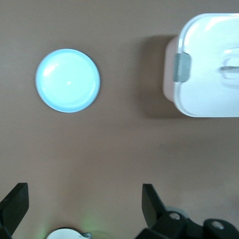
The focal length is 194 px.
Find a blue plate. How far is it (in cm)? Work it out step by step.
Location: (68, 80)
Edges: (35, 80), (100, 80)
Apparent size = 100 - 35 = 65 px
Real size ≈ 19.3 cm
Depth = focal length × real size / apparent size = 194 × 19.3 / 65 = 57.6 cm
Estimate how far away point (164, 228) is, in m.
0.093
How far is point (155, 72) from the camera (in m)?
0.599
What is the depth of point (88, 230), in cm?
72.4
